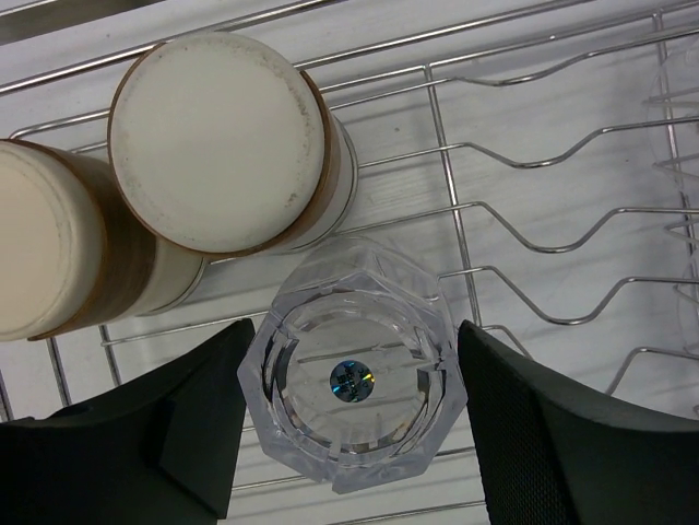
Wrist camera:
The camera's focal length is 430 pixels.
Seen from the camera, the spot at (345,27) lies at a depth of 22.8 centimeters.
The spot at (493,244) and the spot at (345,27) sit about 14.1 centimeters from each other.
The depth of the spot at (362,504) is 25.1 centimeters.
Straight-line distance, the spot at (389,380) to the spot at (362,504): 16.4 centimeters.
